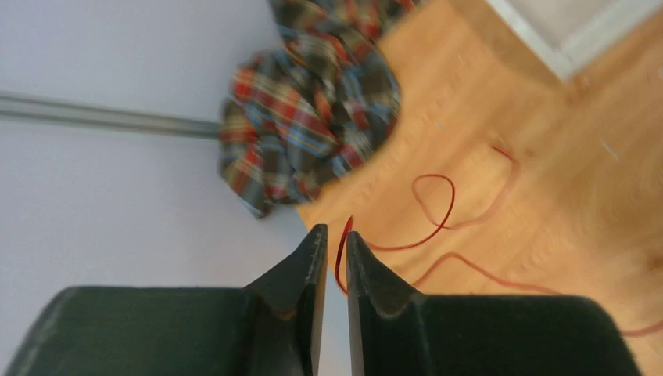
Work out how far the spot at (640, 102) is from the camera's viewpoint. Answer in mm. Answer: 293 mm.
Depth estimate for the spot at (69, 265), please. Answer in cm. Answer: 39.7 cm.
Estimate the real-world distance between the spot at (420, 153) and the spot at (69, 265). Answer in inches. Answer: 17.8 in.
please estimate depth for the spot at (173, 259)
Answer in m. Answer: 0.474 m.
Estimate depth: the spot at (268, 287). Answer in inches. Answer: 3.1 in.
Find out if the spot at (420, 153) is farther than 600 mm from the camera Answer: No.
